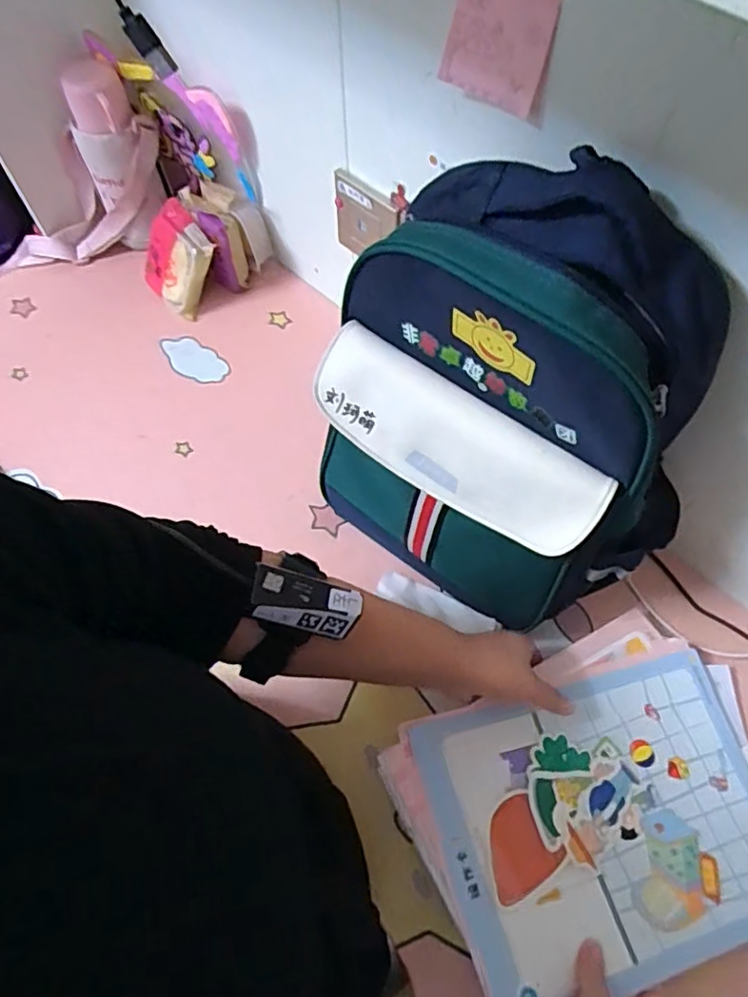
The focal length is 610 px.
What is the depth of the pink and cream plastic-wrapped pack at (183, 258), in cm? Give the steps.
Edge pixels: (170, 198), (193, 320)
Physical size: about 15.8 cm
Size in the image = sqrt((193 - 170)^2 + (320 - 198)^2) = 124 px
Distance = focal length * physical size / size in the image = 610 * 15.8 / 124 = 77.7 cm
